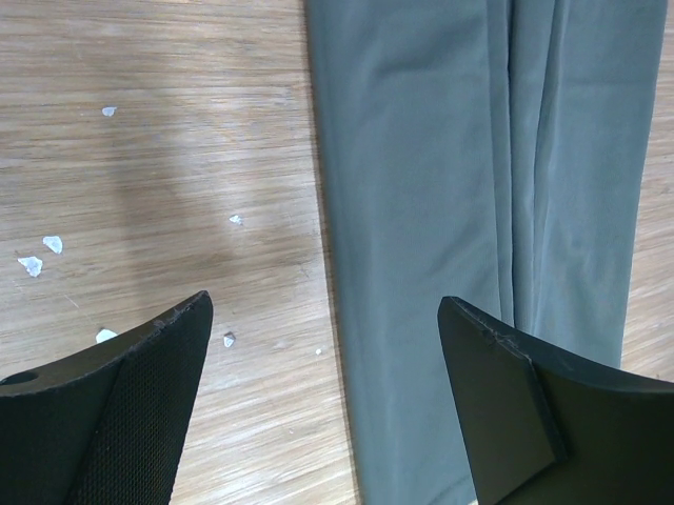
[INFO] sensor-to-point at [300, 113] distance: 0.176 meters.
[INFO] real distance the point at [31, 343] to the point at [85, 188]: 0.061 meters.
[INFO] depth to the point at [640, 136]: 0.274 meters.
